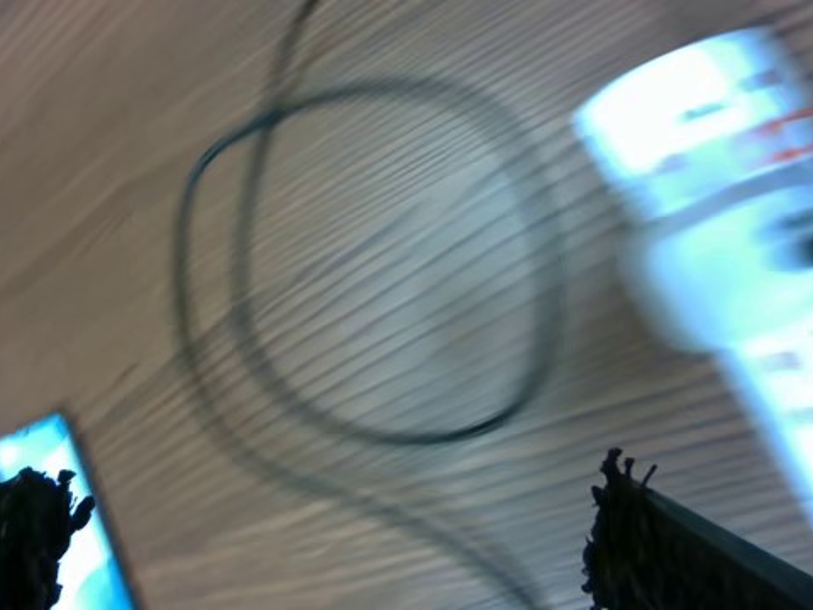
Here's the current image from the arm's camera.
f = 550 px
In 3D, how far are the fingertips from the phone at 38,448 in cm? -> 34 cm
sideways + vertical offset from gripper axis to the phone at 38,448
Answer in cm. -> 20 cm to the left / 17 cm down
